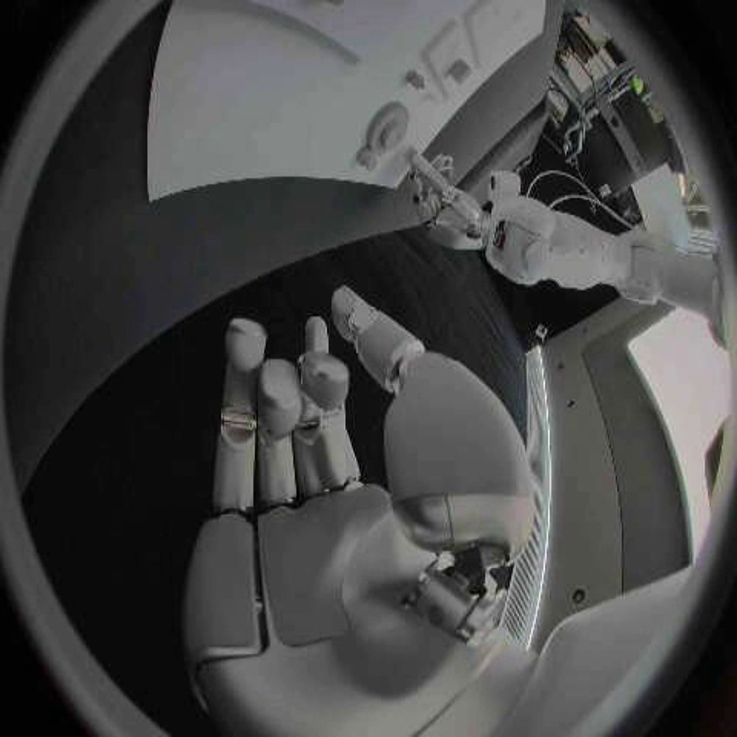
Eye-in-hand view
Question: How much farther from the viewer is the spot at [521, 306] than the spot at [442, 254]?
Answer: Approximately 0.73 metres.

Question: Which one is farther, camera-wise: the spot at [415, 287] or the spot at [329, 206]?
Answer: The spot at [415, 287] is farther.

Question: What depth would a depth sensor at the camera report for the spot at [433, 329]?
Answer: About 1.39 metres.

Question: Guess how far the spot at [456, 160] is from the lens.
Answer: The camera is 0.42 metres from the spot at [456, 160].

Question: More than 2.1 metres between the camera and the spot at [386, 255]?
Answer: nope

